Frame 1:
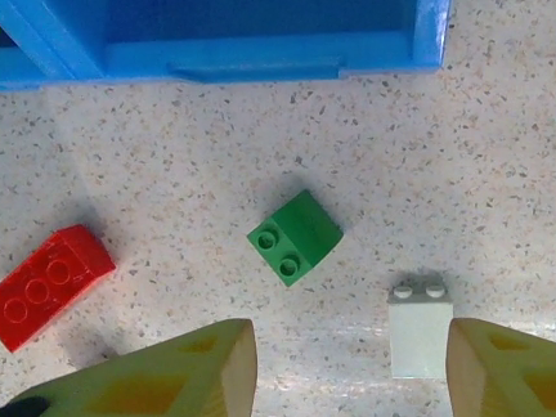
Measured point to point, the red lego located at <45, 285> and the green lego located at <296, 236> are 134 mm apart.
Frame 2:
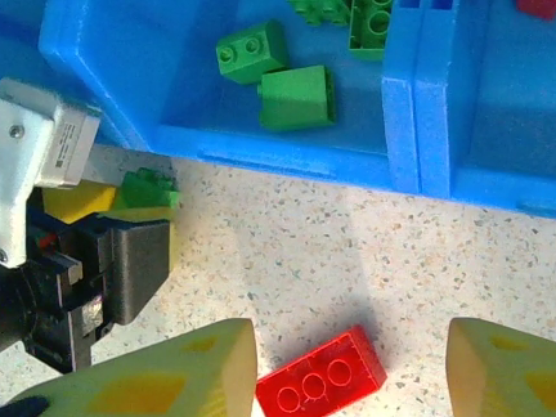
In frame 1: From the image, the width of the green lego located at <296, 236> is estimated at 40 mm.
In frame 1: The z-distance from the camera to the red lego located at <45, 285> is 254 mm.
